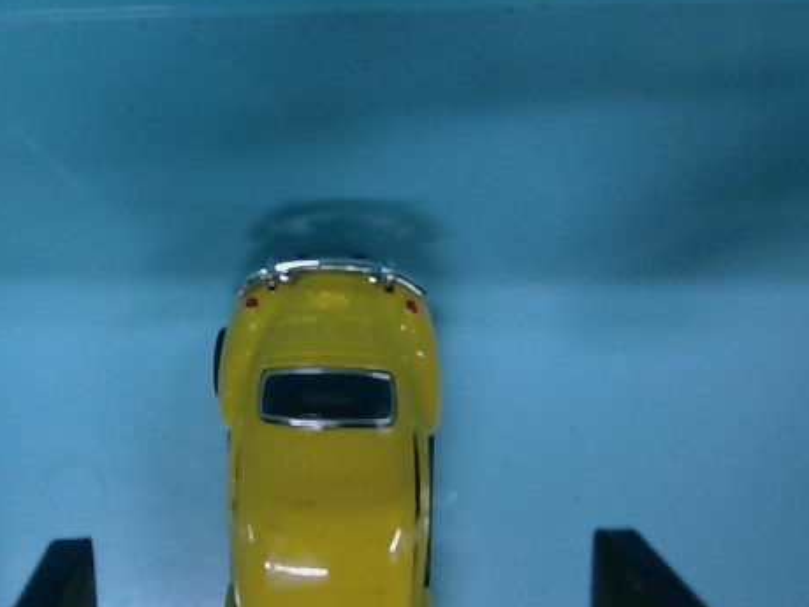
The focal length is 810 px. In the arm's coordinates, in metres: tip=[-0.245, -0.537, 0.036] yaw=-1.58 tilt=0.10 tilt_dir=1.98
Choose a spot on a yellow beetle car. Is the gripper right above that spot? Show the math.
Yellow beetle car: at (331, 504)
Where the gripper would land: (340, 555)
Offset right in the image ≈ -0.001 m
Offset up in the image ≈ 0.010 m
Image right, in the arm's axes = (cos(yaw), sin(yaw)) = (cos(-1.58), sin(-1.58)) = (-0.009, -1.000)
Image up, in the arm's axes = (-sin(yaw), cos(yaw)) = (1.000, -0.009)
Move = offset right × image right + offset up × image up = -0.001 × (-0.009, -1.000) + 0.010 × (1.000, -0.009) = (0.010, 0.001) m
Goal = tip + move = (-0.245, -0.537) + (0.010, 0.001) = (-0.235, -0.536) m
Distance to move = √(0.010² + 0.001²) = 0.010 m
Lined up (within 0.02 m)? 0.010 < 0.02, so yes
